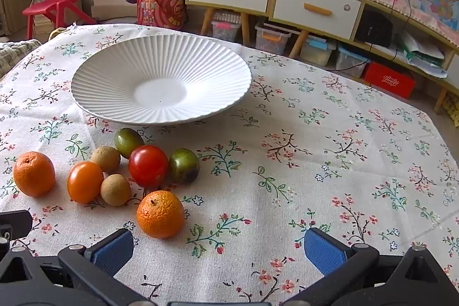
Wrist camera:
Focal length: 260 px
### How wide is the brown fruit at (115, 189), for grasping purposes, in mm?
I'd estimate 26 mm.

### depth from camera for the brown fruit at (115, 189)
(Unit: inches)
It's roughly 7.8 in from the lens.

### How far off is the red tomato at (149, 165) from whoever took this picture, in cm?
Estimated at 21.0 cm.

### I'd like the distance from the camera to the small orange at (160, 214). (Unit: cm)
18.1 cm or so.

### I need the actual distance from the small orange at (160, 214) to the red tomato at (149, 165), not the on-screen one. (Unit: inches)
That's roughly 1.9 in.

